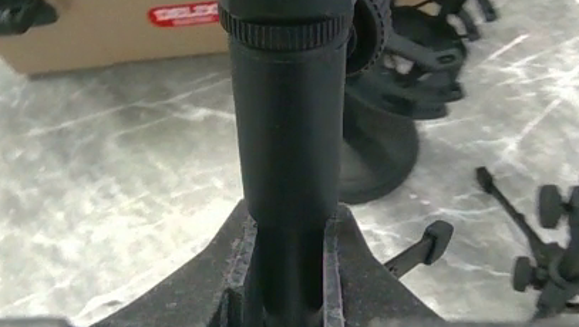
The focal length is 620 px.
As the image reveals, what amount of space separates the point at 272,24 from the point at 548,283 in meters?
0.32

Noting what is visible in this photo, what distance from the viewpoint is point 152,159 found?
1.786ft

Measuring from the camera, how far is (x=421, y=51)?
320mm

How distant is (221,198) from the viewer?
51.0 cm

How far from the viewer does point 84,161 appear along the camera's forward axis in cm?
55.7

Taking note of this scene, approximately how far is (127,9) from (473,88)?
0.30 meters

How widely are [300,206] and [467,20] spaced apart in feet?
1.01

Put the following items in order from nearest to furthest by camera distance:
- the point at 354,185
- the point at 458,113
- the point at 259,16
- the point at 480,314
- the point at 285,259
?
the point at 259,16
the point at 285,259
the point at 480,314
the point at 354,185
the point at 458,113

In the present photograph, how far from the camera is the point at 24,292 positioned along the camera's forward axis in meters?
0.50

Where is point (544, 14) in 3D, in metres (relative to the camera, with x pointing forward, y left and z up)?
(0.552, -0.235, 0.137)

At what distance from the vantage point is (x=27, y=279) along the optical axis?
1.649 feet

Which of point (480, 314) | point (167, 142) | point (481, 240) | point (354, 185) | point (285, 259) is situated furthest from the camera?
point (167, 142)

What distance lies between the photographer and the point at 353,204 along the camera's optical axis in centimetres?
48.4

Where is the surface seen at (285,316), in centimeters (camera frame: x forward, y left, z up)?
(12.6, 0.1, -3.1)

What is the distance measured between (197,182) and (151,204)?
41 millimetres

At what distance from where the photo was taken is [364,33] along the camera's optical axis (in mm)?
114

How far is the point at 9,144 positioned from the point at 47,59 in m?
0.09

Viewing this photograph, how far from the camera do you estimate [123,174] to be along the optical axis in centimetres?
54.1

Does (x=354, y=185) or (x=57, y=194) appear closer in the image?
(x=354, y=185)

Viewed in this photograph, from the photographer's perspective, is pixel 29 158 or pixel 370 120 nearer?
pixel 370 120

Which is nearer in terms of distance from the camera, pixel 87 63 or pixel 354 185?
pixel 354 185

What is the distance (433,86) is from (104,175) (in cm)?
32.2

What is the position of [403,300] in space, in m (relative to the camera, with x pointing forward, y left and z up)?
(0.086, -0.016, -0.019)
